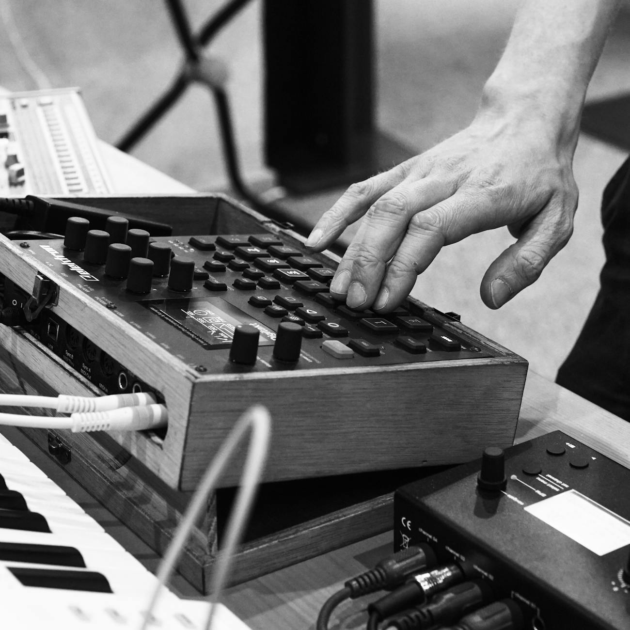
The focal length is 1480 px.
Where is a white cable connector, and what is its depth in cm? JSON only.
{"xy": [121, 419], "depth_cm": 64.1}
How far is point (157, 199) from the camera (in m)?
0.910
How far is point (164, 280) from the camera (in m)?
0.747
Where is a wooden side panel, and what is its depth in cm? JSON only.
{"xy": [362, 417], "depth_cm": 67.4}
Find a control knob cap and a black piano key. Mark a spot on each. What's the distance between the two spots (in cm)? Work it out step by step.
Control knob cap: at (493, 470), depth: about 67.4 cm
Black piano key: at (61, 579), depth: about 62.3 cm
Offset in the image plane: about 19.2 cm
Depth offset = 67.4 - 62.3 = 5.1 cm
Total distance = sqrt(offset in the image plane^2 + depth offset^2) = sqrt(19.2^2 + 5.1^2) = 19.9 cm
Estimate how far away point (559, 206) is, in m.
0.832
